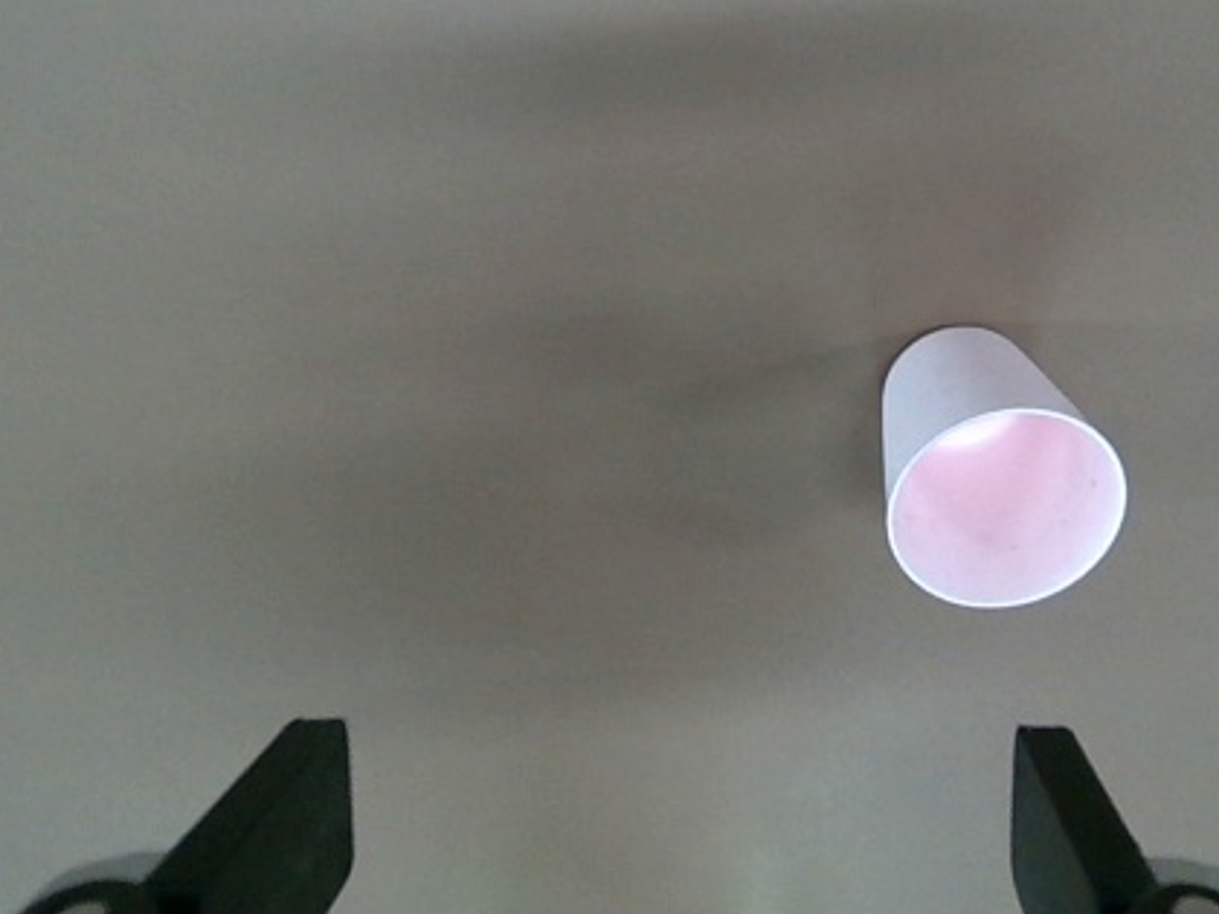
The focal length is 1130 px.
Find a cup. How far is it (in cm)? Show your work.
Position in the image: (1002, 486)
Opposite edges: (886, 468), (1121, 468)
Size in pixels = 1121 - 886 = 235 px
Real size ≈ 7.6 cm
Depth = focal length * real size / size in pixels = 1130 * 7.6 / 235 = 36.5 cm
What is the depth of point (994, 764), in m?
0.511
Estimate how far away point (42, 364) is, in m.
0.402
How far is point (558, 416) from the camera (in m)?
0.422
